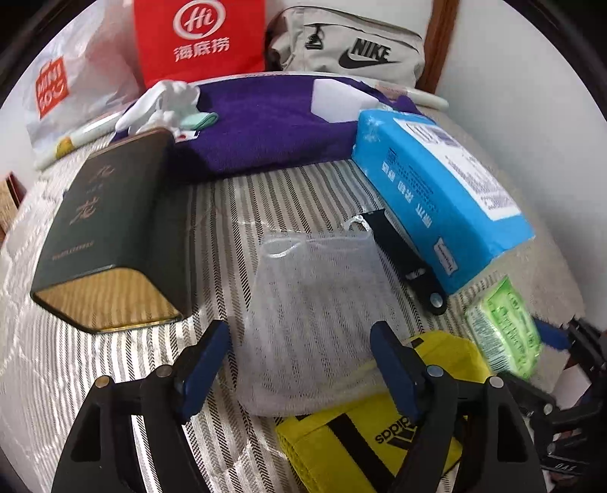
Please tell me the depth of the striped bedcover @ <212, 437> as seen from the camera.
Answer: About 89 millimetres.
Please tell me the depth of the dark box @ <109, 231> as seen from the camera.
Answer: About 73 millimetres.
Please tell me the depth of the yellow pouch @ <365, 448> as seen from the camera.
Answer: About 77 millimetres.
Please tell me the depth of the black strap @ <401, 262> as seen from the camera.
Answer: About 151 millimetres.
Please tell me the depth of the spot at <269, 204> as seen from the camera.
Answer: About 172 millimetres.
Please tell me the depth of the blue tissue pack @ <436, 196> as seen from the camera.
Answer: About 121 millimetres.
